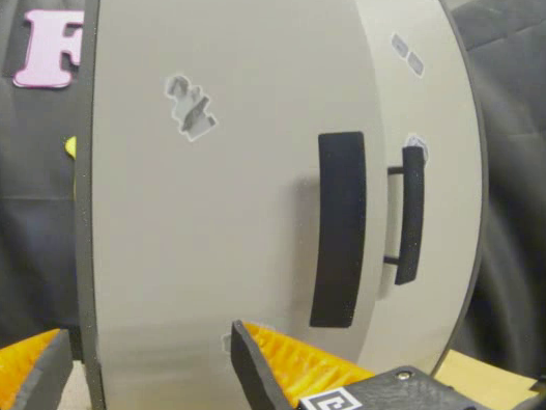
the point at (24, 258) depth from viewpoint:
76.2 centimetres
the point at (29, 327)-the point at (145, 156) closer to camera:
the point at (145, 156)
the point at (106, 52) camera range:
28.6 centimetres
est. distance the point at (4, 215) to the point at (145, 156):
78.2 centimetres
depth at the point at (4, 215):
72.7 centimetres
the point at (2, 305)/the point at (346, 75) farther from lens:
the point at (2, 305)
